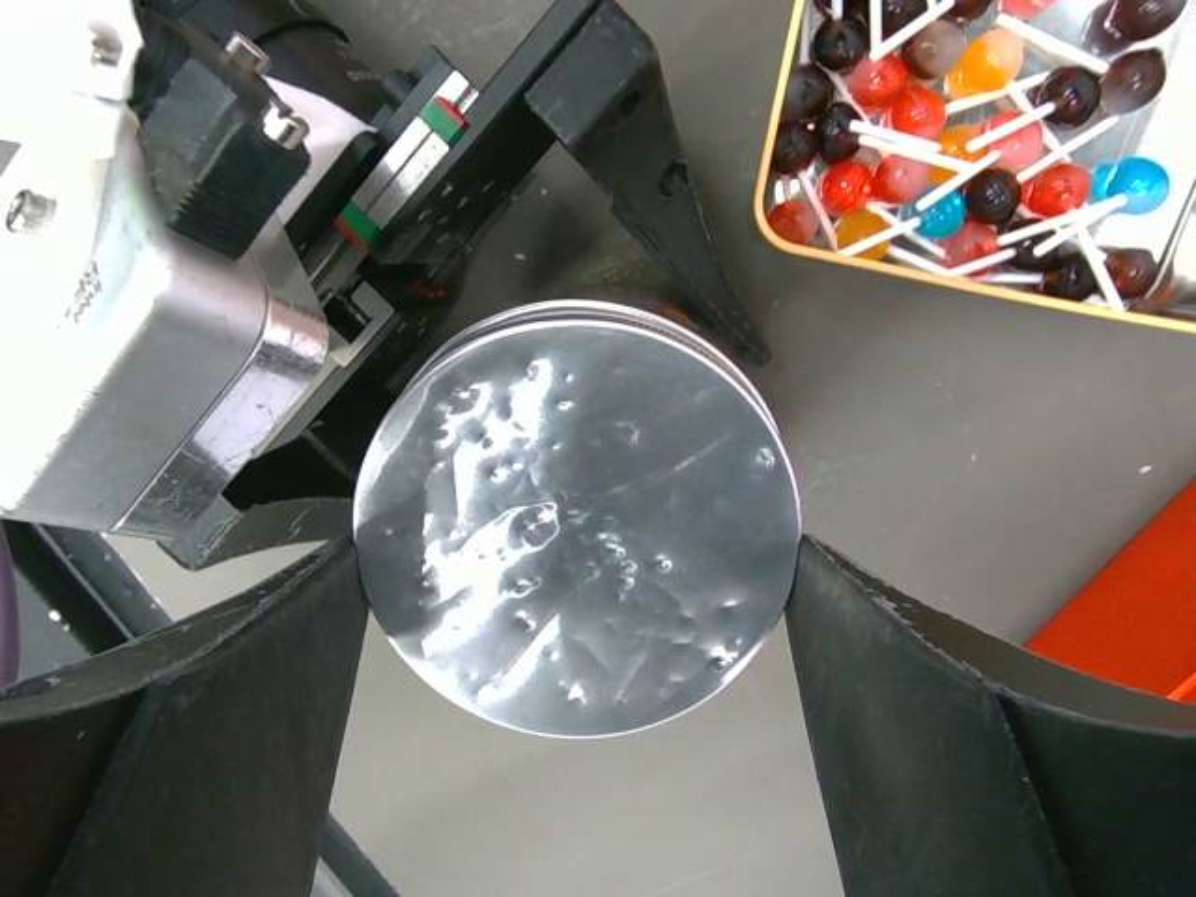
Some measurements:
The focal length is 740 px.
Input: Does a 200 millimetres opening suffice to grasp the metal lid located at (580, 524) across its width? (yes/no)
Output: Yes.
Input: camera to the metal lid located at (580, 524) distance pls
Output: 5.3 inches.
